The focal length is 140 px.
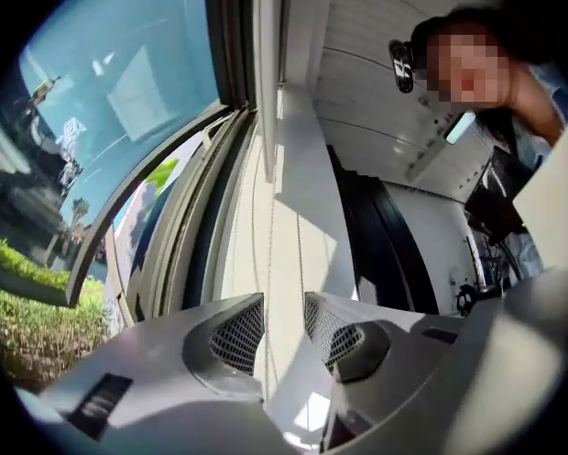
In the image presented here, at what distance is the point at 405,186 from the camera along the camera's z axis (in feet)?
6.440

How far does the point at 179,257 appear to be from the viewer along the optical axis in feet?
0.548

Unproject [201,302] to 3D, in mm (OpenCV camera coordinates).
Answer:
(-124, 112, 175)

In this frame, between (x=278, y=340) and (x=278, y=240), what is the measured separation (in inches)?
6.69

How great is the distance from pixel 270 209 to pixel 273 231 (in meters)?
0.051

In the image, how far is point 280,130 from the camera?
440 millimetres

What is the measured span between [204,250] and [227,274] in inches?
2.23

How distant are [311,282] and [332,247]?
7.8 centimetres

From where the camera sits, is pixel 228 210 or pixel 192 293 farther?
pixel 228 210

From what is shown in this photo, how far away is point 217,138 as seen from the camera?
0.294 m

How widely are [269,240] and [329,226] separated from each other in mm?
124

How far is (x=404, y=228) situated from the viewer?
0.479 metres

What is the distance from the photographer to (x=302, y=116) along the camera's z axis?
1.711ft

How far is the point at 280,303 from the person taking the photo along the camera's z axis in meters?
0.208

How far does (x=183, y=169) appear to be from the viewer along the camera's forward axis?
0.307m

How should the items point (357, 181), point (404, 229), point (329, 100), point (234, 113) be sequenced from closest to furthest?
point (234, 113) < point (404, 229) < point (357, 181) < point (329, 100)

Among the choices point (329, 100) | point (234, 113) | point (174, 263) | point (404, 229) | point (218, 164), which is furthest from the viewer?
point (329, 100)

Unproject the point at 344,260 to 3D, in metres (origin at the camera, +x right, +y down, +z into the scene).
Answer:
(0.112, 0.063, 0.244)

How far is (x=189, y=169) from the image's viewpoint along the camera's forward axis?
292 mm

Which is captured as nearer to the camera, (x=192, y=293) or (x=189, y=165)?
(x=192, y=293)

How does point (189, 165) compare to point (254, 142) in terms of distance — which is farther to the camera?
point (254, 142)

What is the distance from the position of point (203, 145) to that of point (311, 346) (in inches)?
20.45

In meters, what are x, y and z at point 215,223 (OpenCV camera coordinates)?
(-0.122, -0.007, 0.232)
